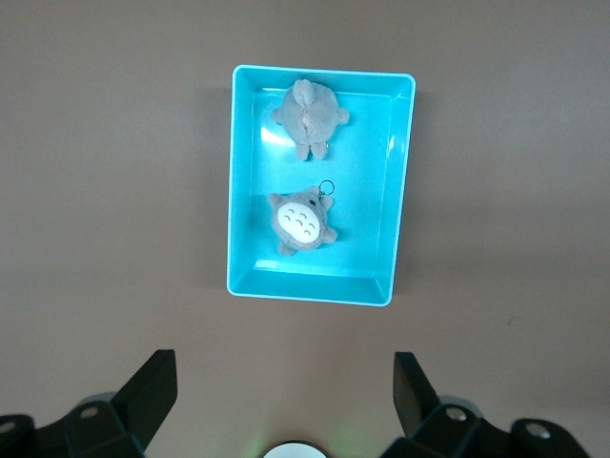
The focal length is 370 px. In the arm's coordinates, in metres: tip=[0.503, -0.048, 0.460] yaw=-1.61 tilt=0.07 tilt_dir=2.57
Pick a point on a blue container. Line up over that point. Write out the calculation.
Blue container: pixel (242, 182)
Where the gripper would land: (311, 234)
Gap right in the picture ~ -0.104 m
Gap up in the picture ~ 0.079 m
Picture right, in the arm's axes = (cos(yaw), sin(yaw)) = (cos(-1.61), sin(-1.61)) = (-0.039, -0.999)
Picture up, in the arm's axes = (-sin(yaw), cos(yaw)) = (0.999, -0.039)
Move = gap right * picture right + gap up * picture up = -0.104 * (-0.039, -0.999) + 0.079 * (0.999, -0.039) = (0.083, 0.101) m
Goal = tip + move = (0.503, -0.048) + (0.083, 0.101) = (0.586, 0.053) m
Length of the move = sqrt(0.083**2 + 0.101**2) = 0.131 m
Lined up before moving (within 0.02 m)? 0.131 >= 0.02, so no
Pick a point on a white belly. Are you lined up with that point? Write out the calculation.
White belly: pixel (303, 222)
Where the gripper would land: (311, 234)
Gap right in the picture ~ -0.011 m
Gap up in the picture ~ 0.018 m
Picture right, in the arm's axes = (cos(yaw), sin(yaw)) = (cos(-1.61), sin(-1.61)) = (-0.039, -0.999)
Picture up, in the arm's axes = (-sin(yaw), cos(yaw)) = (0.999, -0.039)
Move = gap right * picture right + gap up * picture up = -0.011 * (-0.039, -0.999) + 0.018 * (0.999, -0.039) = (0.018, 0.010) m
Goal = tip + move = (0.503, -0.048) + (0.018, 0.010) = (0.521, -0.038) m
Length of the move = sqrt(0.018**2 + 0.010**2) = 0.021 m
Lined up (within 0.02 m)? 0.021 >= 0.02, so no
